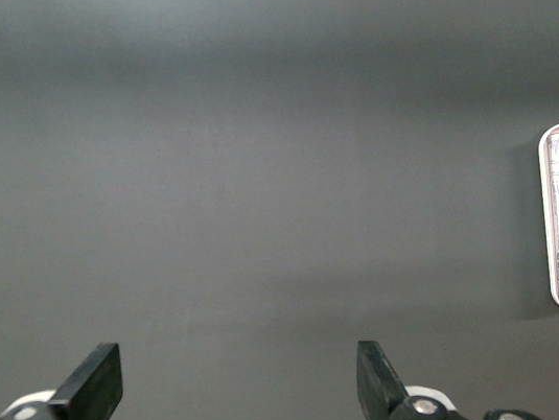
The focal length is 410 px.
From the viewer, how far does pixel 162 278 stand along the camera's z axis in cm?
57.7

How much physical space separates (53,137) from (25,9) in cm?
18.1

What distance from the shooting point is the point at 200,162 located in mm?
571

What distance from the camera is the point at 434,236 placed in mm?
583

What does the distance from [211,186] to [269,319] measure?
0.208 meters

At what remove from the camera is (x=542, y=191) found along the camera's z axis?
57.5cm

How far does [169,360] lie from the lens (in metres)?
0.585

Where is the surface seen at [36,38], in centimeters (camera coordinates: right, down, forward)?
(-34.3, -24.2, 55.7)

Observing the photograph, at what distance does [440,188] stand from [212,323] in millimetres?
378

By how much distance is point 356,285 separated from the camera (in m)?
0.586

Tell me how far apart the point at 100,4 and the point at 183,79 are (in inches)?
6.14

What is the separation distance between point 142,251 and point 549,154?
0.582 m

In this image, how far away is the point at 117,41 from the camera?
56.1 centimetres

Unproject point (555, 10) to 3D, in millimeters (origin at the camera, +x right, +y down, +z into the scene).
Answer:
(380, -275, 573)

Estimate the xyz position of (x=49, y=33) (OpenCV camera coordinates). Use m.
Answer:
(-0.323, -0.248, 0.557)

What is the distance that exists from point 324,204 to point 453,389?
0.339 meters

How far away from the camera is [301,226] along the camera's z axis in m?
0.579

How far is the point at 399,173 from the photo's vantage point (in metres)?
0.577
